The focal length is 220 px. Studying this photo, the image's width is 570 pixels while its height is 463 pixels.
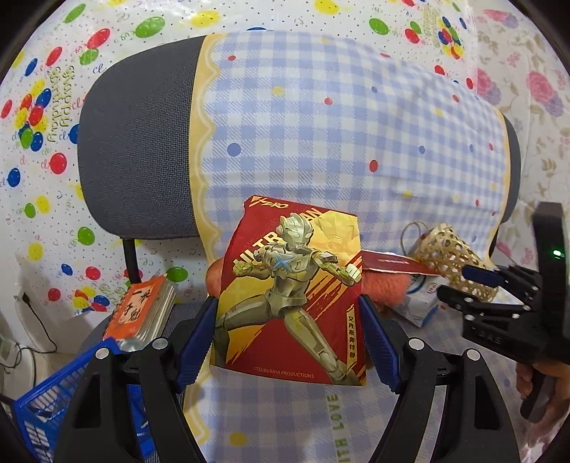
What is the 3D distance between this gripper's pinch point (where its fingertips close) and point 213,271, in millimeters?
134

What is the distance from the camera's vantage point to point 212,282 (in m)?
0.231

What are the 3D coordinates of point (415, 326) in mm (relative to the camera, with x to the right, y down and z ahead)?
(155, 101, 220)

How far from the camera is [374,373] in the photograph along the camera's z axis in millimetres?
172

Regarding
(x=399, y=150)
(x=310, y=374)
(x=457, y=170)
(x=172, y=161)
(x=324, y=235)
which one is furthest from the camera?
(x=457, y=170)

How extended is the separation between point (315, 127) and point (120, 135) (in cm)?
23.3

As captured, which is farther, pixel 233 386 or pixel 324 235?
pixel 233 386

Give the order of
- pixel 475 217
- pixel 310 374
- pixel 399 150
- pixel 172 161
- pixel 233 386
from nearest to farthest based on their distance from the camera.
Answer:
pixel 310 374
pixel 233 386
pixel 172 161
pixel 399 150
pixel 475 217

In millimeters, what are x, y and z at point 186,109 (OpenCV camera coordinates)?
(-110, -147, 191)

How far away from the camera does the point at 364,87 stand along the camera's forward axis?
0.199 meters

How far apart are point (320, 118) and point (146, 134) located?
0.196 meters

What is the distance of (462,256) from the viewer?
0.230 m

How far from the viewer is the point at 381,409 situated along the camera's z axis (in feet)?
0.456

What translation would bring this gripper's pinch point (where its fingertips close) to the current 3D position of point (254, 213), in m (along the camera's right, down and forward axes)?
(-0.021, -0.054, 0.011)

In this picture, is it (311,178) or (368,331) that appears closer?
(368,331)

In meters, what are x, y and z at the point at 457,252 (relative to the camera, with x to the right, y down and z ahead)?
(0.235, 0.014, 0.237)

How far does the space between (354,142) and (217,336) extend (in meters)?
0.227

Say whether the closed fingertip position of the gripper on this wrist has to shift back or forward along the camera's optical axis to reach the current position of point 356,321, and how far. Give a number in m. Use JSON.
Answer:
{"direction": "back", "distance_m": 0.030}

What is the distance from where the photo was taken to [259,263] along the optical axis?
0.387 feet

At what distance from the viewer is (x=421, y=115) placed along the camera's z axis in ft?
0.726

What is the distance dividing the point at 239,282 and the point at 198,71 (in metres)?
0.241

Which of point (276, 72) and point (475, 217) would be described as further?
point (475, 217)

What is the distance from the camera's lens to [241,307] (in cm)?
10.4

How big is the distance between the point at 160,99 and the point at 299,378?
0.289 meters

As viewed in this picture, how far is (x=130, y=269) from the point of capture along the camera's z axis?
258mm

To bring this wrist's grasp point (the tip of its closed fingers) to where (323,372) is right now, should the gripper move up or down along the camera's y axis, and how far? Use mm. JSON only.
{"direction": "down", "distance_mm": 26}

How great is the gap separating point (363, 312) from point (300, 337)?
0.033 metres
